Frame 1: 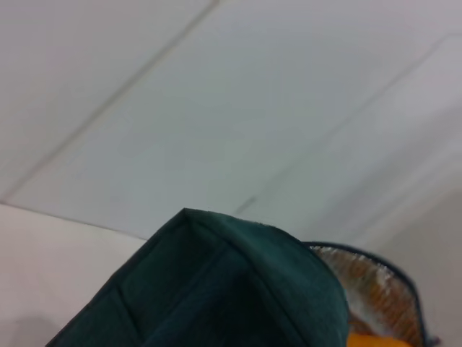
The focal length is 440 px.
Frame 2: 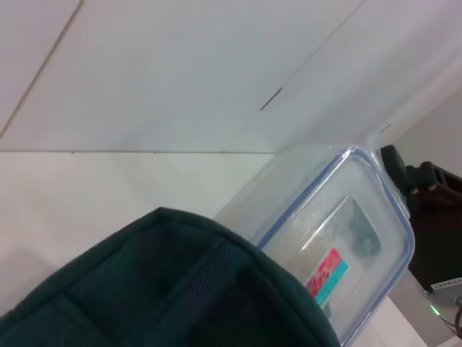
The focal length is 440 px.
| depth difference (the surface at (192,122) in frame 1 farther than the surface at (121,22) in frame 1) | 14.5 centimeters |
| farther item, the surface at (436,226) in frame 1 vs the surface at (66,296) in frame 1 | The surface at (436,226) in frame 1 |
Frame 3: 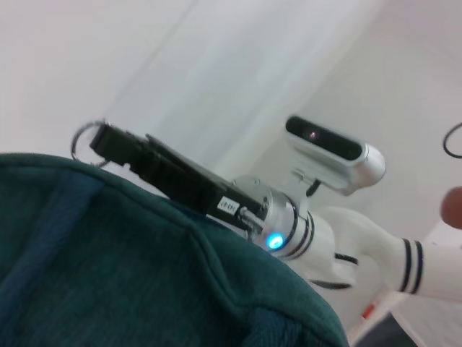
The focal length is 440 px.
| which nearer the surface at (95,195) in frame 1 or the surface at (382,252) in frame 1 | The surface at (95,195) in frame 1 |
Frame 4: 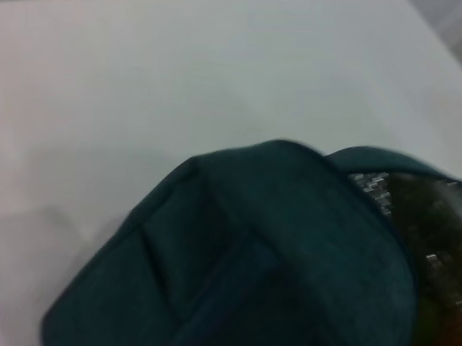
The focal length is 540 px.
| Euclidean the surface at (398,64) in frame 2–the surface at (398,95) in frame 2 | 22.4 centimeters |
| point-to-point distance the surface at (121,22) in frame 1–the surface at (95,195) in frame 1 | 22.3 centimeters |
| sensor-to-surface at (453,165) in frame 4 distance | 61.5 centimeters |
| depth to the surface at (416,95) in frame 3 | 167.3 centimeters |
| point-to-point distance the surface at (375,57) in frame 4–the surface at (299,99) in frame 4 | 16.8 centimeters |
